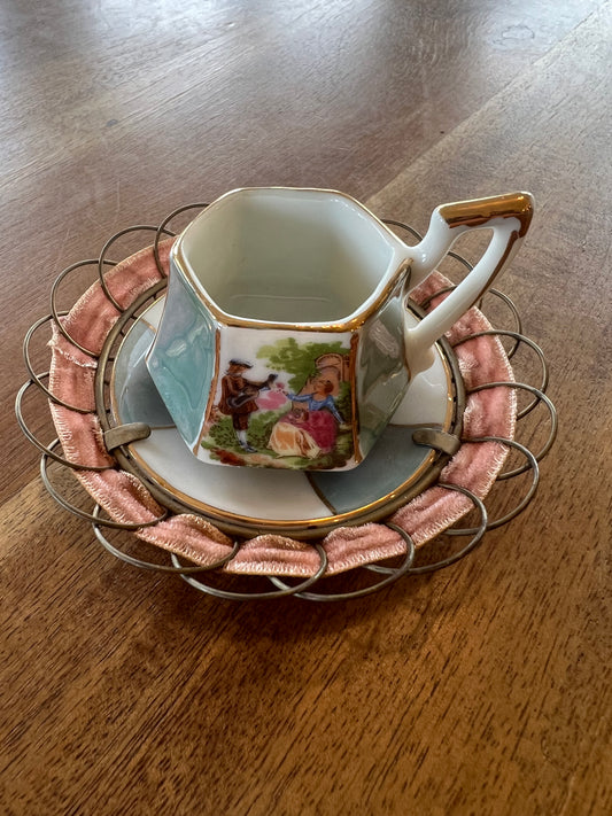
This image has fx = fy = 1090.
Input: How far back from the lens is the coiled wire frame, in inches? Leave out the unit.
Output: 8.9
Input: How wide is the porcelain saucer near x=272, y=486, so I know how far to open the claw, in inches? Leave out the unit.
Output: 2.8
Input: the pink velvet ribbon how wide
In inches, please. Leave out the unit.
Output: 4.0
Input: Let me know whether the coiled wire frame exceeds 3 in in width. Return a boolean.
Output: true
